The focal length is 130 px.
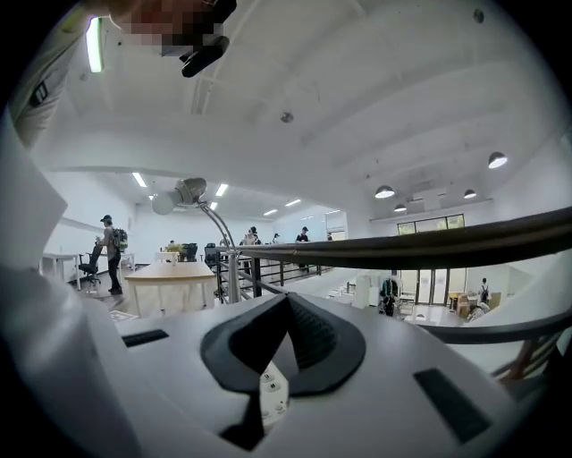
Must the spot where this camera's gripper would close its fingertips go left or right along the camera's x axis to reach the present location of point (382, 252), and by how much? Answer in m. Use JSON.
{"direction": "right", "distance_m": 0.225}

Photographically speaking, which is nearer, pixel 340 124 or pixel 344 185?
pixel 340 124

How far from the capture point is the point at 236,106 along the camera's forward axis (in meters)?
2.019

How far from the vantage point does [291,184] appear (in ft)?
10.307

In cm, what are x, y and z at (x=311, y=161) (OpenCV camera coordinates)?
(65.3, -183.5, 353.1)

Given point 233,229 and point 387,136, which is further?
point 233,229

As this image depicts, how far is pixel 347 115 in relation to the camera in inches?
91.00

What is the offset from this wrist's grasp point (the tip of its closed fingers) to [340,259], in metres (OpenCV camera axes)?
(0.155, 0.040, 0.258)

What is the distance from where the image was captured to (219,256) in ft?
6.497

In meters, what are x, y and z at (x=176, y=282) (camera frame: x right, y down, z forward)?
(-0.938, 0.464, 0.900)

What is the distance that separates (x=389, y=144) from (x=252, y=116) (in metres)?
3.537

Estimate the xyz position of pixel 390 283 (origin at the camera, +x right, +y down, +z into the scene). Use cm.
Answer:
(482.5, 265.3, 523.5)

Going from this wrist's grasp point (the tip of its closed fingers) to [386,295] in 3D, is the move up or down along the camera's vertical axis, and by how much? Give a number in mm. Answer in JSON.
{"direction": "down", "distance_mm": 3218}

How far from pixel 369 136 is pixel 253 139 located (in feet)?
9.353

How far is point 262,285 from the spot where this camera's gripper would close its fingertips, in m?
0.730

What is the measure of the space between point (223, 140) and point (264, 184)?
3.887ft

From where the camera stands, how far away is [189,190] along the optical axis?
237mm

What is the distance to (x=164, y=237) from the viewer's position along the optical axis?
4.902m

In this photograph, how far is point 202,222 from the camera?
5.986 m

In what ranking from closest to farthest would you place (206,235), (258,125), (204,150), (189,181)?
(189,181) → (204,150) → (258,125) → (206,235)

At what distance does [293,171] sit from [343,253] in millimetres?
3161

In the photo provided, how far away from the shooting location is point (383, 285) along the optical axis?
550.9 cm

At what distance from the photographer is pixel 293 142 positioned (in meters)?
3.160

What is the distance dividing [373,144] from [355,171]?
4.282 feet

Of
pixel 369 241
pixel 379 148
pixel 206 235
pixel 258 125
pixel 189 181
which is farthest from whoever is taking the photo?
pixel 206 235

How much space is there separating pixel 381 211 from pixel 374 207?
1.224 feet

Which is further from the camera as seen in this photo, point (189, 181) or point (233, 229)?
point (233, 229)
